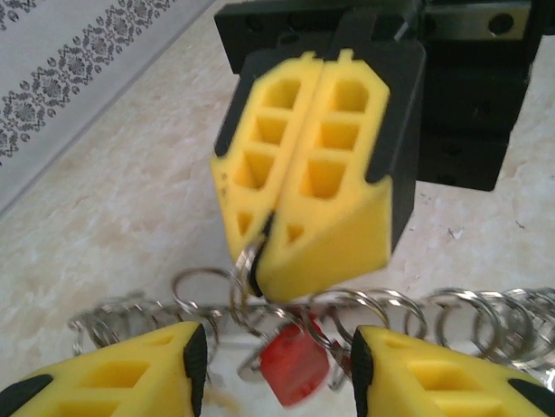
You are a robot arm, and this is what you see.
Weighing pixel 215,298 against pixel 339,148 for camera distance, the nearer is pixel 339,148.
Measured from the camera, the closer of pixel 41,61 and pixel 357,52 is pixel 357,52.
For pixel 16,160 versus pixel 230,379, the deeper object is pixel 16,160.
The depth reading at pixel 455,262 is 34 cm.
